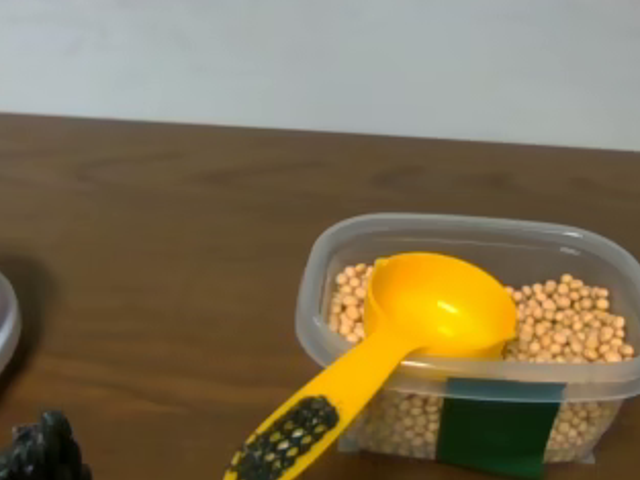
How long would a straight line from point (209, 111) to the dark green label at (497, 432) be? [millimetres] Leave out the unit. 434
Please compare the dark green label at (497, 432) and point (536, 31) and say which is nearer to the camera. dark green label at (497, 432)
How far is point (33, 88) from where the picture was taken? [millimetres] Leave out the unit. 623
